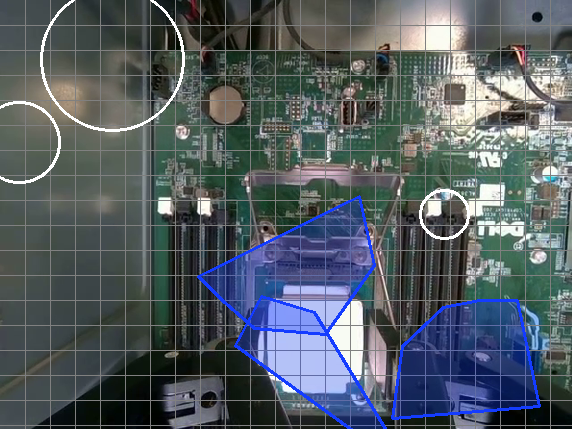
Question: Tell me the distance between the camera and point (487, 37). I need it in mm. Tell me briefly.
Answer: 194 millimetres from the camera.

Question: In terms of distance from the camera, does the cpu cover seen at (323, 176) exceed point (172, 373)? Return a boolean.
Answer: true

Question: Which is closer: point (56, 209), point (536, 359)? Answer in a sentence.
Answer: The closer one is point (56, 209).

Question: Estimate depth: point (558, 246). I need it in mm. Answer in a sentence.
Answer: I'd estimate 187 millimetres.

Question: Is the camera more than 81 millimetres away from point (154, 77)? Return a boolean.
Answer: true

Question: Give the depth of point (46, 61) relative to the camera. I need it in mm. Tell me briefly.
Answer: About 115 millimetres from the camera.

